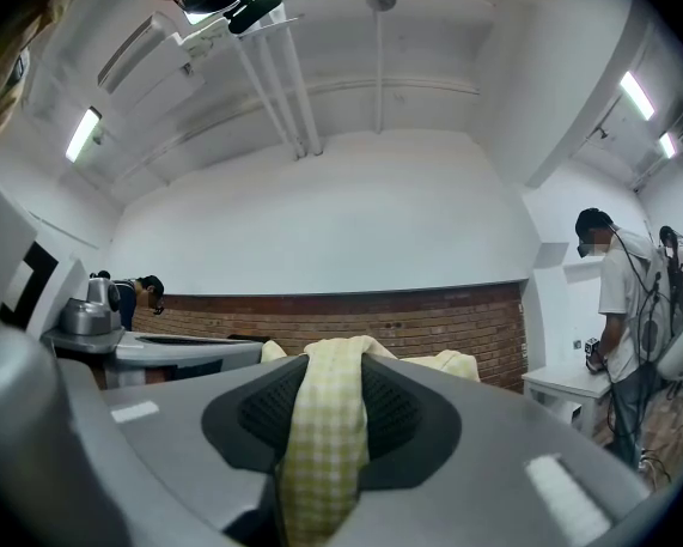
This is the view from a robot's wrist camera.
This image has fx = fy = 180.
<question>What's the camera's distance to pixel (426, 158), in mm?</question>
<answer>1421mm.</answer>
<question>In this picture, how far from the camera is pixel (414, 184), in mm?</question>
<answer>1354mm.</answer>
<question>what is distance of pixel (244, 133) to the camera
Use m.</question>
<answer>1.499m.</answer>
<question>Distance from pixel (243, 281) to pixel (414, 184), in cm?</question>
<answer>159.7cm.</answer>
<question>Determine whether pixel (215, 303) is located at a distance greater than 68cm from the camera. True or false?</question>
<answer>True.</answer>
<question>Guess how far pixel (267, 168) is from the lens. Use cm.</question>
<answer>161.5cm.</answer>
